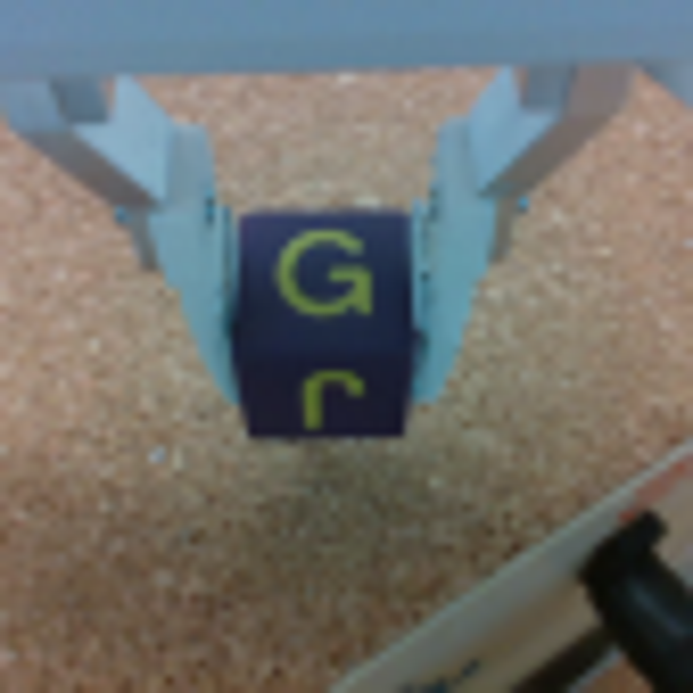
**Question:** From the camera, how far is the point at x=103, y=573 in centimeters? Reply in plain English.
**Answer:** By my estimate, the point at x=103, y=573 is 22.6 centimetres from the camera.

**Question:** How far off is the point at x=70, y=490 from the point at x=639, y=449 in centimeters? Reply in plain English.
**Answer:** The distance separating the point at x=639, y=449 and the point at x=70, y=490 is roughly 15.9 centimetres.

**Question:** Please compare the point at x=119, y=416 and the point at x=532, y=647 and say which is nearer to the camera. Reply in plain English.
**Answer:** Between the point at x=119, y=416 and the point at x=532, y=647, the lens is nearest to the point at x=119, y=416.

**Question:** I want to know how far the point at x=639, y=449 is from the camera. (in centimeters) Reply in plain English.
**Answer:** The camera's distance to the point at x=639, y=449 comes out to 24.8 centimetres.

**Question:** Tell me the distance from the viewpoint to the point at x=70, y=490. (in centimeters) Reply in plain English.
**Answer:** The camera depth at the point at x=70, y=490 is 24.0 centimetres.

